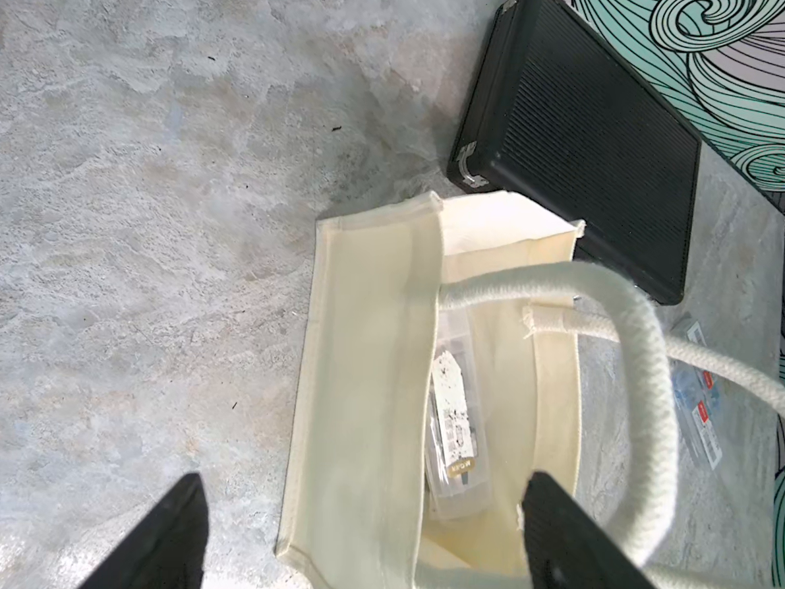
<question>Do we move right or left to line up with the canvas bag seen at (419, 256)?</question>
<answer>right</answer>
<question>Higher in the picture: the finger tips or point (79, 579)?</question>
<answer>The finger tips.</answer>
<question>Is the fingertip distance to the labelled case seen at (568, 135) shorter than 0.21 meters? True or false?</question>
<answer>False.</answer>
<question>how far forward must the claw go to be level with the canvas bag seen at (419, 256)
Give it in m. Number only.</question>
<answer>0.151</answer>
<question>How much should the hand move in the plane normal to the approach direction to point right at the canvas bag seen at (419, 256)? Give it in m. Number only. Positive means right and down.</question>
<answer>[0.030, 0.032]</answer>
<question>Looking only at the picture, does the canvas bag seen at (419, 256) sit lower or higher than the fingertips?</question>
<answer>Higher.</answer>
